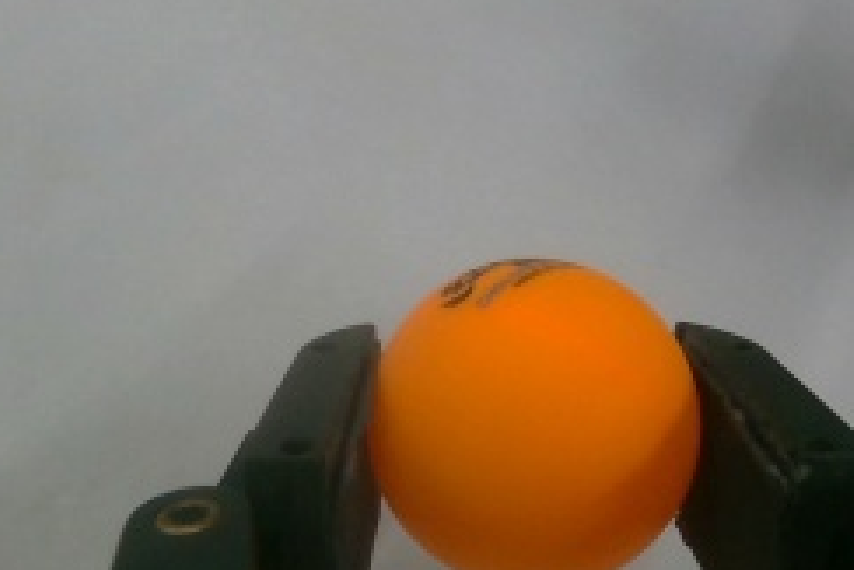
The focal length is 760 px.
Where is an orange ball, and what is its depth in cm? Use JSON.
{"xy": [537, 396], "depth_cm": 7.1}
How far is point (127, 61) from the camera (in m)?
0.188
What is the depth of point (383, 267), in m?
0.179
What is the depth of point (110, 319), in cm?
15.3
